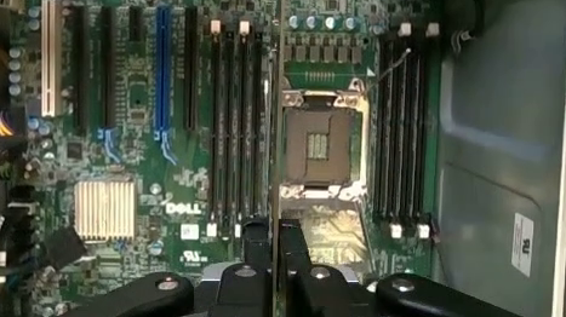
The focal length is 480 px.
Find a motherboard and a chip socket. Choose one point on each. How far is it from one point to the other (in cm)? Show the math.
Motherboard: at (201, 92), depth ≈ 35.6 cm
Chip socket: at (318, 132), depth ≈ 35.6 cm
Offset across the image ≈ 9.2 cm
Depth offset = 35.6 - 35.6 = 0.0 cm
Distance = √(offset across the image² + depth offset²) = √(9.2² + 0.0²) = 9.2 cm
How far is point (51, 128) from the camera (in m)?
0.356
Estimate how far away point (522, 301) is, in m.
0.249
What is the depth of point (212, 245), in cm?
36.3
